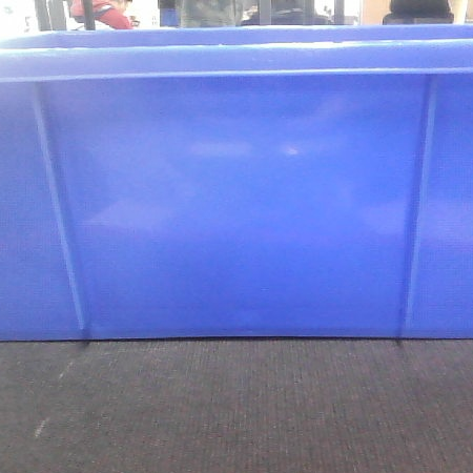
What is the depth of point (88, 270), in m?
0.302
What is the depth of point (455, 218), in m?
0.285
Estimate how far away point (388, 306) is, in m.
0.307
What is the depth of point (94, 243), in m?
0.295
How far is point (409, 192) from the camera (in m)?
0.278
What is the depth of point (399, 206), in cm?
28.1
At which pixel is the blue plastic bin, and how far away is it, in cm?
(349, 181), 27.4 cm
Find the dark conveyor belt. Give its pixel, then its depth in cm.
(185, 418), 26.2 cm
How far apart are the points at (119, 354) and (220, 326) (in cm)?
6.3
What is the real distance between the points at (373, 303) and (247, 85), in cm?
14.3
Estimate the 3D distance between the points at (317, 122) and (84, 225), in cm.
14.1
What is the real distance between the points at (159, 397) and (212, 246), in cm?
8.7
